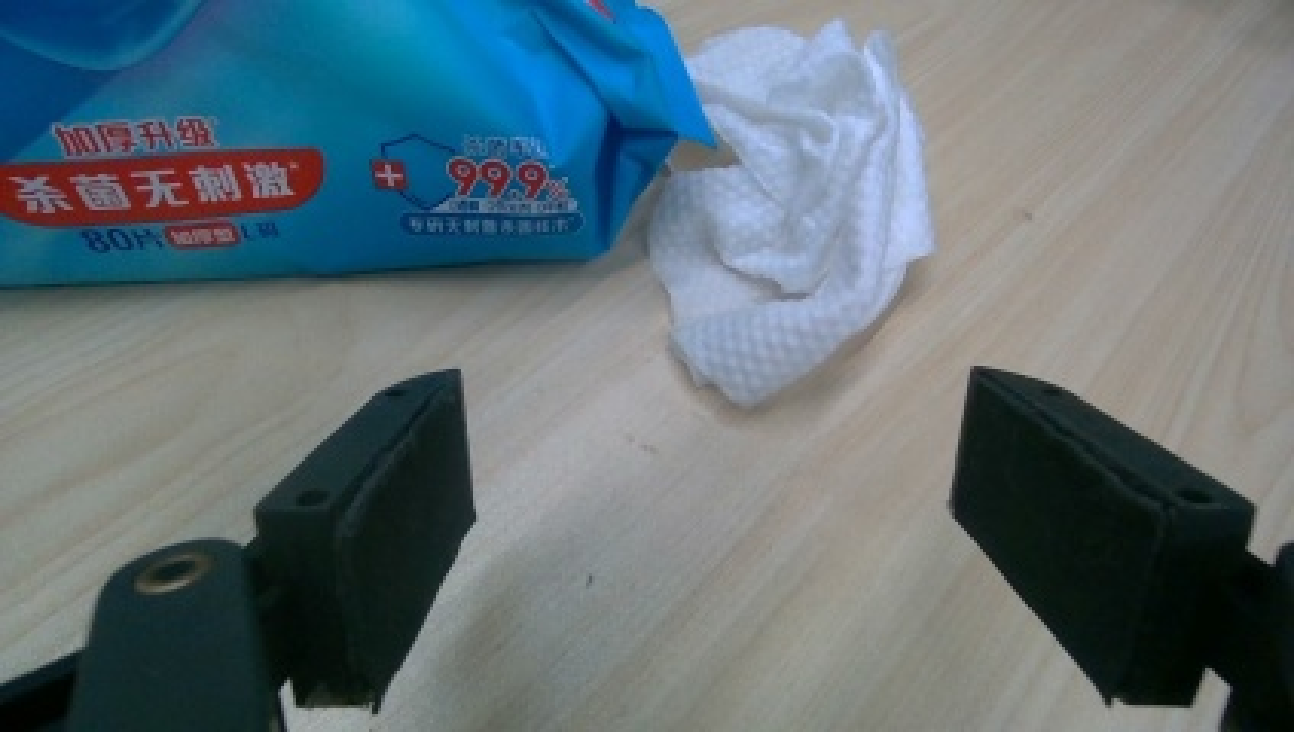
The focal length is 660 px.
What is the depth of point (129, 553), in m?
0.124
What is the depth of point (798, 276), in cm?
16.8
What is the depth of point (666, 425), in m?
0.153
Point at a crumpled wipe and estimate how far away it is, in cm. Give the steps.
Pixel: (795, 215)
Edge pixels: (651, 227), (927, 195)
Size in the image = sqrt((927 - 651)^2 + (227 - 195)^2) = 278 px
True size ≈ 7.4 cm
Depth = focal length * true size / size in the image = 660 * 7.4 / 278 = 17.6 cm
